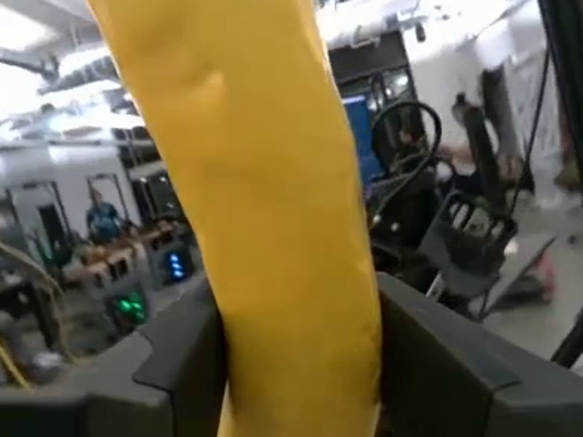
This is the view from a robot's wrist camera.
how much further back is point 21,43 compared to point 234,373
[m] Just the number.
4.16
Depth to point 116,341, please. [m] Just the number.
4.98
What's the depth to point 512,20, in m? Just the number.
4.98
